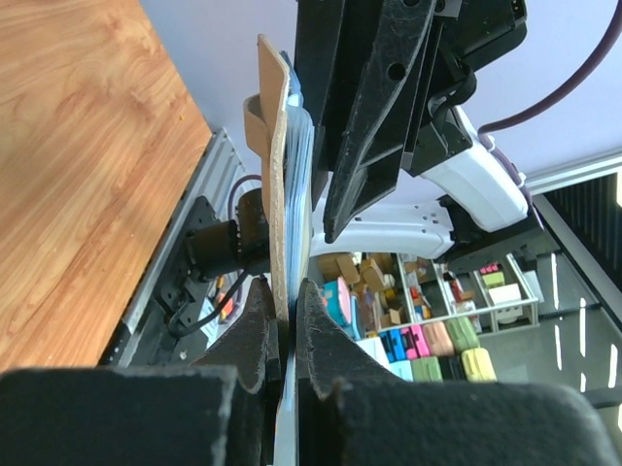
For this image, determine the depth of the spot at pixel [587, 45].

The spot at pixel [587, 45] sits about 65.2 centimeters away.

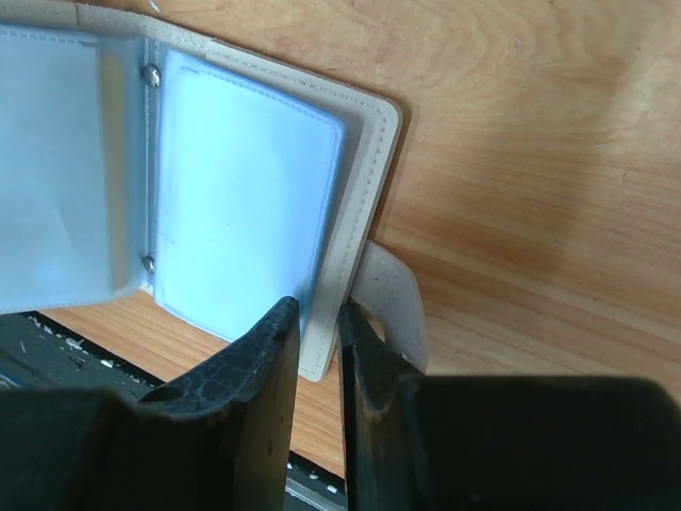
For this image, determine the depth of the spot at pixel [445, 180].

The spot at pixel [445, 180] sits about 11.9 centimeters away.

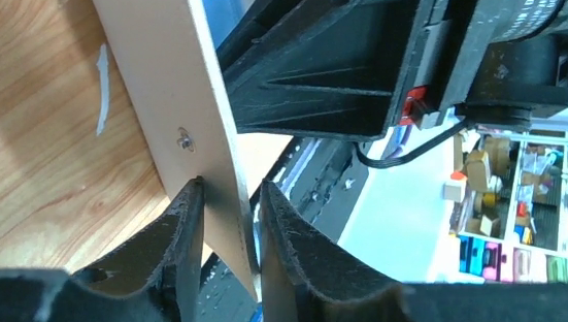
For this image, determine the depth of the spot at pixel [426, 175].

The spot at pixel [426, 175] sits about 68.4 centimeters away.

